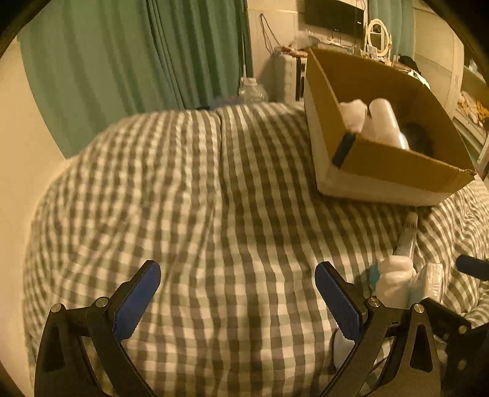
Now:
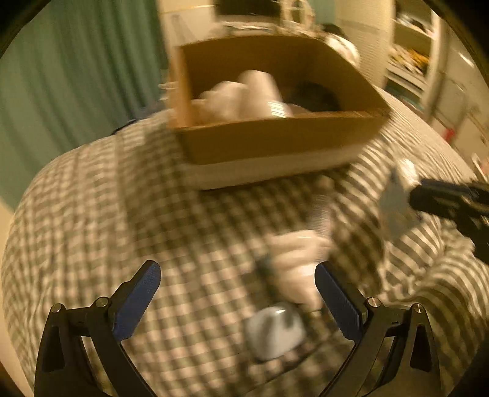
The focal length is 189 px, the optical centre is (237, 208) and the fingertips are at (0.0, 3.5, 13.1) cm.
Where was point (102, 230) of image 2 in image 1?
[198, 203]
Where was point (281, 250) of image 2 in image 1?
[391, 270]
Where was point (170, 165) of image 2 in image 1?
[286, 159]
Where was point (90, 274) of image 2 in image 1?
[174, 248]
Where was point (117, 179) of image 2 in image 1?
[218, 156]
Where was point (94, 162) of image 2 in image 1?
[194, 130]
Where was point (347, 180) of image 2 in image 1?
[427, 221]
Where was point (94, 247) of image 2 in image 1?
[185, 219]
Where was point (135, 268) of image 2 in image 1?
[231, 255]
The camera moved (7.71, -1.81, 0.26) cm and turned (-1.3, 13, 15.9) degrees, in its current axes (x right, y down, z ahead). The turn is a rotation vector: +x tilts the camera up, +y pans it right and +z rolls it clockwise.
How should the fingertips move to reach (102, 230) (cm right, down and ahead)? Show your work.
In image 1: (198, 203)
Lens distortion: too large to triangulate
Depth by eye ≈ 18.4 cm
Right of the camera ≈ -16.3 cm
Down from the camera ≈ 2.6 cm
Offset = (right, down, depth) − fingertips = (-16.3, 2.6, 18.4) − (0.0, 3.5, 13.1) = (-16.3, -0.9, 5.3) cm
If I closed now, would that point be between the fingertips? no
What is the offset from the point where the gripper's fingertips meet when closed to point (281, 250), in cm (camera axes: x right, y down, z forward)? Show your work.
In image 1: (391, 270)
Lens distortion: too large to triangulate
Depth by eye ≈ 14.4 cm
Right of the camera ≈ 3.5 cm
Down from the camera ≈ 3.3 cm
Offset = (right, down, depth) − fingertips = (3.5, 3.3, 14.4) − (0.0, 3.5, 13.1) = (3.5, -0.2, 1.3) cm
If I closed now, would that point be between the fingertips? maybe
